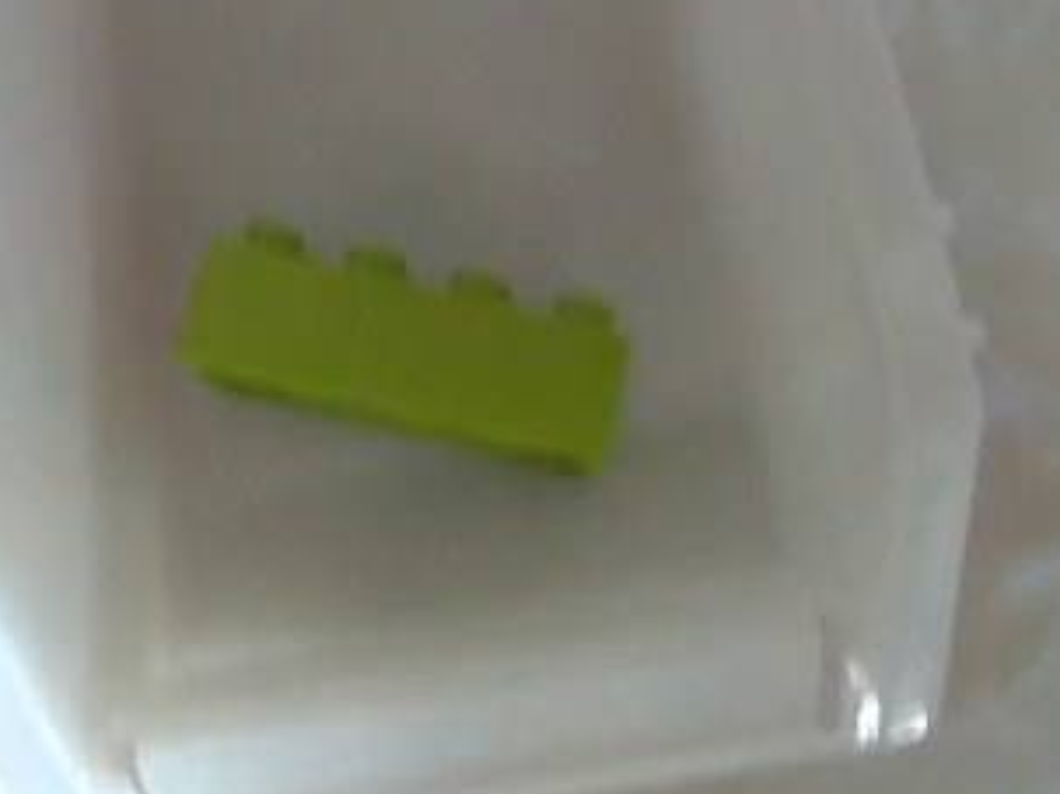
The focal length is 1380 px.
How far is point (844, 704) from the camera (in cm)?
18.1
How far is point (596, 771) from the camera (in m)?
0.18
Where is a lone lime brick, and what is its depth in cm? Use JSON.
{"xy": [407, 344], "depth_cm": 19.7}
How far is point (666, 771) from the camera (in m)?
0.18
